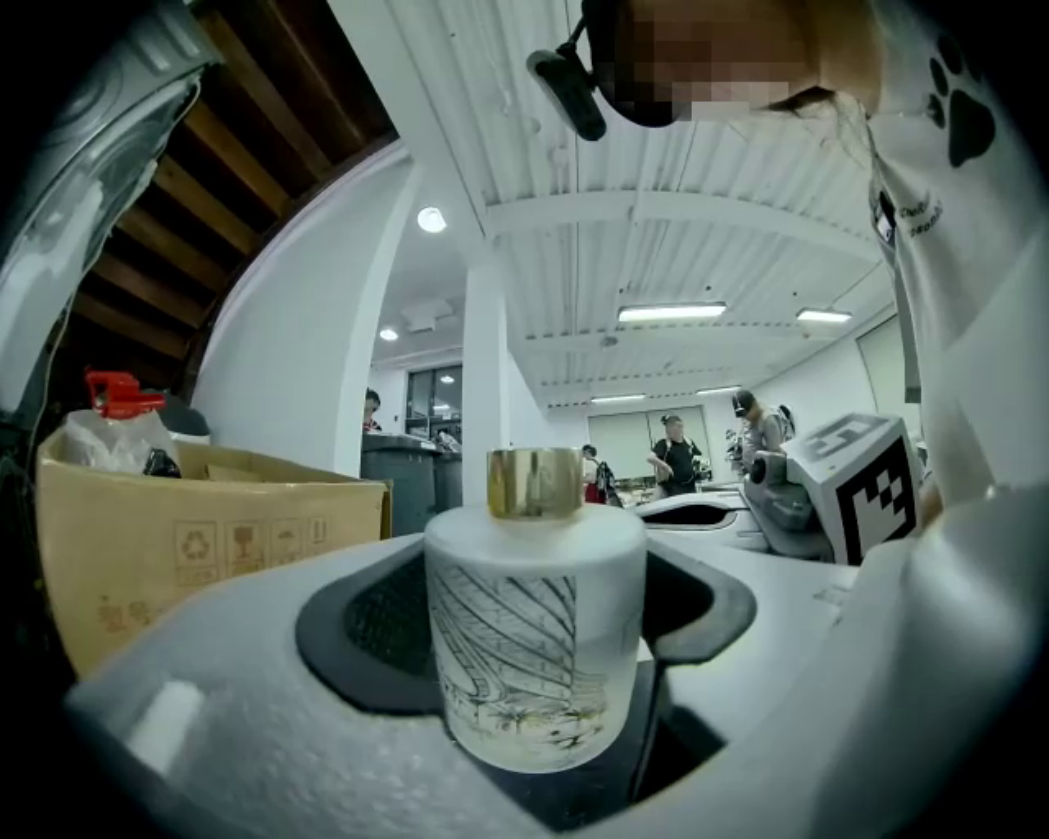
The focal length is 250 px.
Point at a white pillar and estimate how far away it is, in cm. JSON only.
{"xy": [485, 415], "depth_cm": 141.7}
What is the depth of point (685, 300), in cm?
240.6
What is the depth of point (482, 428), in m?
1.403
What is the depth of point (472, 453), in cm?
138.1
